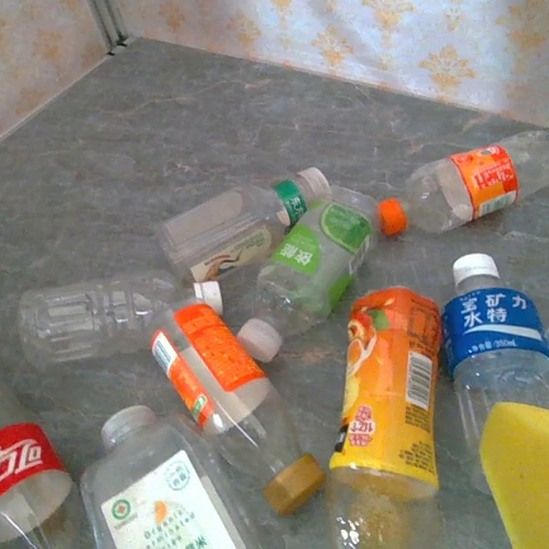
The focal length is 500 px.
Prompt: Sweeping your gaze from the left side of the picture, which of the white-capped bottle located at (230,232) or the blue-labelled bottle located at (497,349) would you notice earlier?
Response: the white-capped bottle

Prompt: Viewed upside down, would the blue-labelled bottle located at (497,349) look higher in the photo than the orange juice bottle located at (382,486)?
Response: no

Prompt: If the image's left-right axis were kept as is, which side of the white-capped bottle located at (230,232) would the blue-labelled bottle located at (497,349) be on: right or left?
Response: right

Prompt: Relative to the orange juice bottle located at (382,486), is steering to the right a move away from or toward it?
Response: toward

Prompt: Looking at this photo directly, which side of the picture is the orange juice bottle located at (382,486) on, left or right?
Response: right

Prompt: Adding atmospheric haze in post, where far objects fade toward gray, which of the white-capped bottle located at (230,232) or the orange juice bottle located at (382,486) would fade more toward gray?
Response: the white-capped bottle

